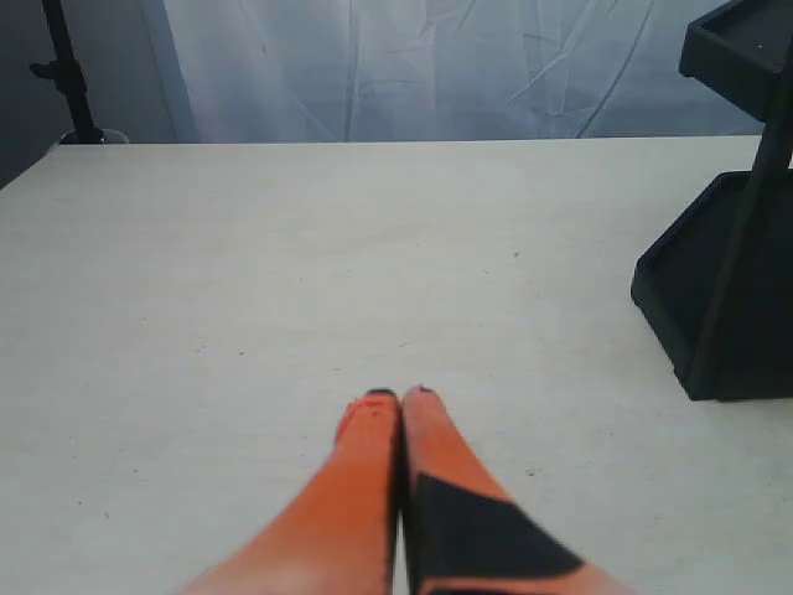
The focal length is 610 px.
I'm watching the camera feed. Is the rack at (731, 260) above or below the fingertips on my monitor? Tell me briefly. The rack at (731, 260) appears above the fingertips in the photo.
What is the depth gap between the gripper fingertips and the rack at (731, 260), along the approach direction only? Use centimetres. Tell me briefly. 19.5 cm or so.
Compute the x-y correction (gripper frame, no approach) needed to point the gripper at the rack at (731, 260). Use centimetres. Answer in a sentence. You'd move 17.1 cm right and 3.4 cm down.
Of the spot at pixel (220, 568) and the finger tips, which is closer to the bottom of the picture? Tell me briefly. The spot at pixel (220, 568) is nearer the bottom of the picture than the finger tips.
